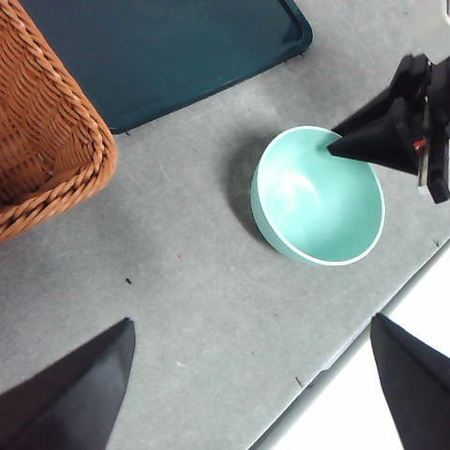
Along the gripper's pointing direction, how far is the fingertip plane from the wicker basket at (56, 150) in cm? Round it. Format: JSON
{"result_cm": 19}
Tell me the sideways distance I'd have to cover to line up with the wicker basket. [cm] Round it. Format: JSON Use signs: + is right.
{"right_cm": -14}
